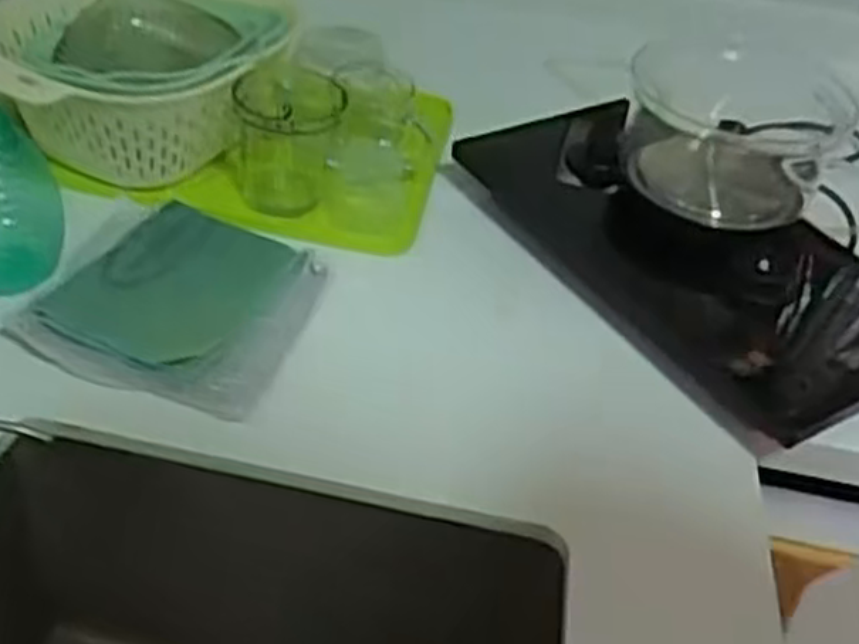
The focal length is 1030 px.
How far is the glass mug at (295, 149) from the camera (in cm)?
82.6
